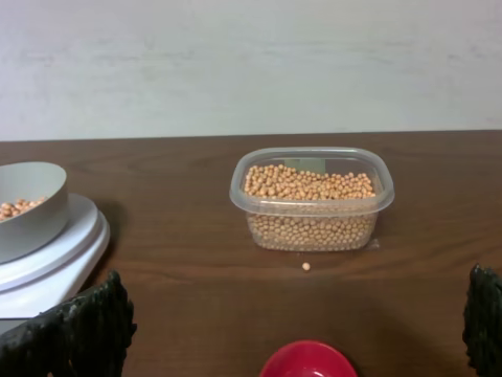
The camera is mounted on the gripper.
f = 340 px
(1) Looking down from my wrist, is the bowl at pixel column 3, row 241 off to my left?
Solution: yes
(2) How far does the scale at pixel column 13, row 289 sit from the gripper fingertips?
Solution: 30.9 cm, roughly.
(3) What's the approach distance from the fingertips to the bowl at pixel column 3, row 241?
Solution: Around 15.4 cm forward.
